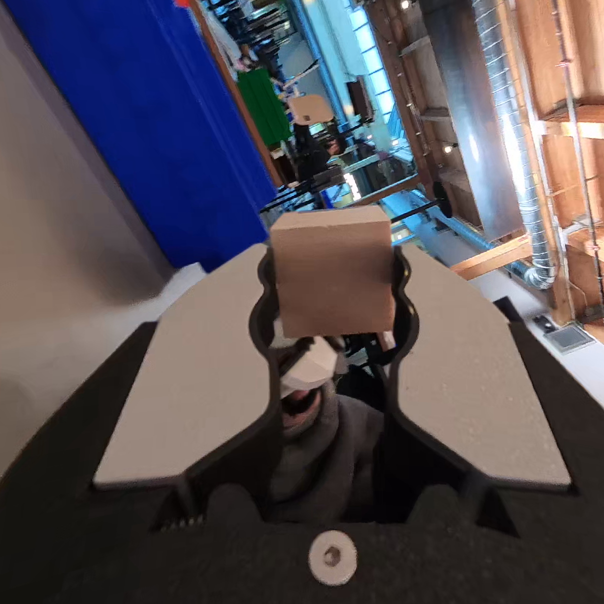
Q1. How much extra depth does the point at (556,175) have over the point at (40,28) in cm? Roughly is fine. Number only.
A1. 367

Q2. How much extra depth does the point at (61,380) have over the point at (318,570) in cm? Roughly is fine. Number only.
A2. 18

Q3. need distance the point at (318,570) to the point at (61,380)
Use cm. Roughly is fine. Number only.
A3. 22

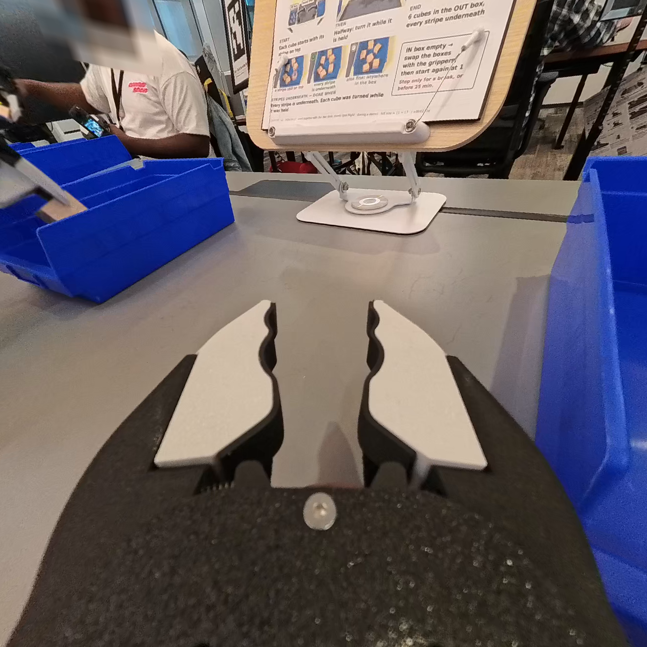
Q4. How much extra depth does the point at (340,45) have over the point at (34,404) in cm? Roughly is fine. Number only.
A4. 8

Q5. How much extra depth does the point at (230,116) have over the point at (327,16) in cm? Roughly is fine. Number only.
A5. 95

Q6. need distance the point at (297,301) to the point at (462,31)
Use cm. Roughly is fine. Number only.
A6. 30

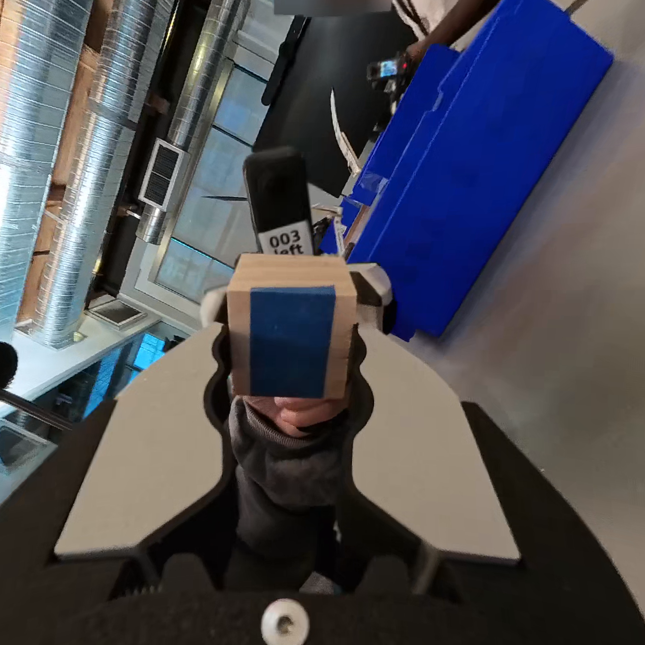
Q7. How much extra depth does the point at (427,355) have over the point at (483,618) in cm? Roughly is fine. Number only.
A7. 35

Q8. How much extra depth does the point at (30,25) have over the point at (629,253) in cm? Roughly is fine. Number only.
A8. 202

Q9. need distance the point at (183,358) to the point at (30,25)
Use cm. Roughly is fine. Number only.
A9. 319

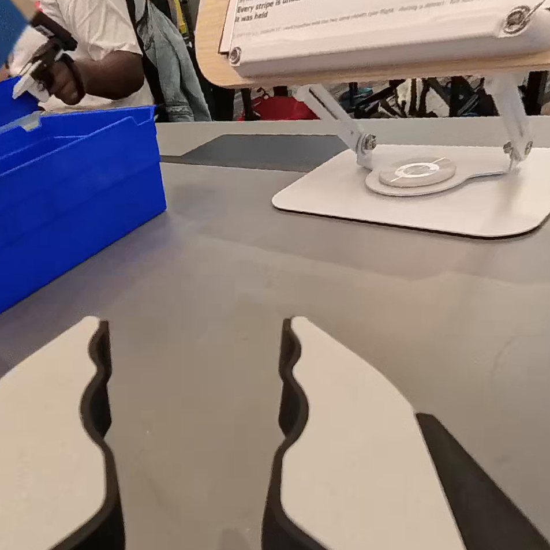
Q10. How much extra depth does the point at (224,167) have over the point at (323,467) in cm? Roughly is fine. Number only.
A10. 54

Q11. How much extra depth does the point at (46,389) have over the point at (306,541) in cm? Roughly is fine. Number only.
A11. 2

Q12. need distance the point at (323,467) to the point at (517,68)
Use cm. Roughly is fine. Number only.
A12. 28

